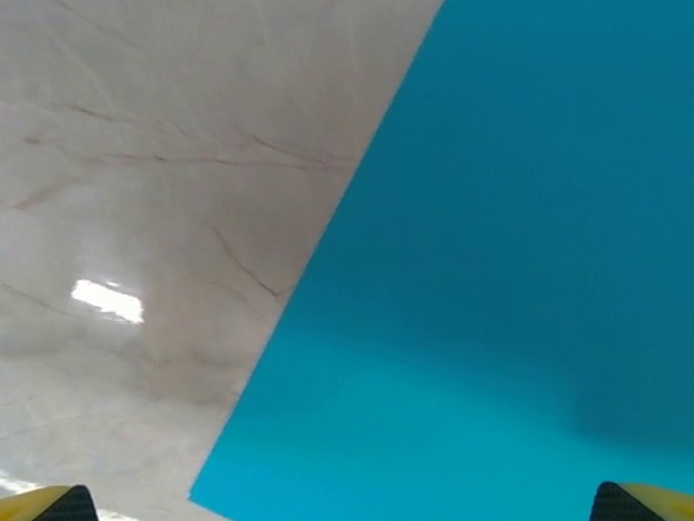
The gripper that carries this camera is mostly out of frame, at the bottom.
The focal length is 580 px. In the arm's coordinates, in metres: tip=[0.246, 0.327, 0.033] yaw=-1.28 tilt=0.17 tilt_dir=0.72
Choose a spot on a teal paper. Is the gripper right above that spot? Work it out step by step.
Teal paper: at (552, 300)
Spot straight below the gripper: (350, 439)
Offset right in the image: about 0.036 m
Offset up in the image: about 0.030 m
Image right, in the arm's axes = (cos(yaw), sin(yaw)) = (cos(-1.28), sin(-1.28)) = (0.287, -0.958)
Image up, in the arm's axes = (-sin(yaw), cos(yaw)) = (0.958, 0.287)
Move = offset right * image right + offset up * image up = 0.036 * (0.287, -0.958) + 0.030 * (0.958, 0.287) = (0.039, -0.026) m
New position = tip + move = (0.246, 0.327) + (0.039, -0.026) = (0.285, 0.301) m
Length of the move = sqrt(0.039^2 + (-0.026)^2) = 0.047 m
Lined up (within 0.02 m)? 0.047 >= 0.02, so no
